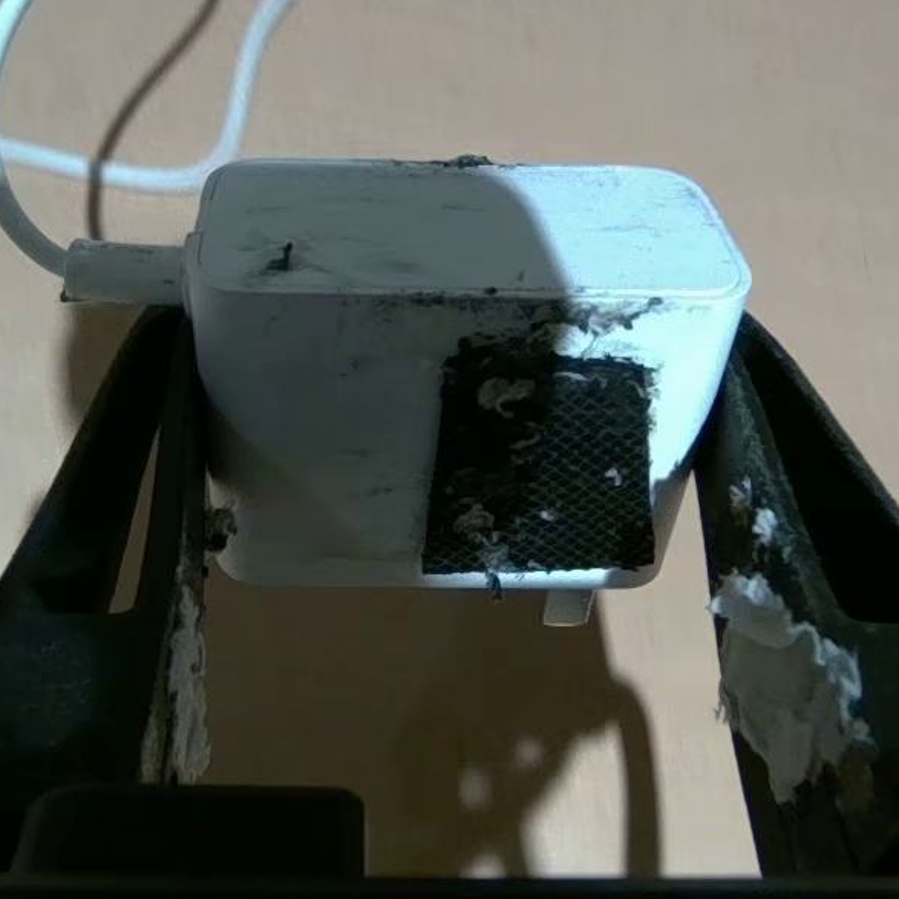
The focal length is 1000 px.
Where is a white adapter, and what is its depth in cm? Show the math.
Pixel: (383, 273)
Edge pixels: (200, 367), (719, 378)
Apparent span = sqrt((719 - 200)^2 + (378 - 367)^2) = 519 px
True span ≈ 5.5 cm
Distance = focal length * true span / apparent span = 1000 * 5.5 / 519 = 10.6 cm
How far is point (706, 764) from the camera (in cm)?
20.5
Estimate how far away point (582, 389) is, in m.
0.104
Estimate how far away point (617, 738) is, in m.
0.204
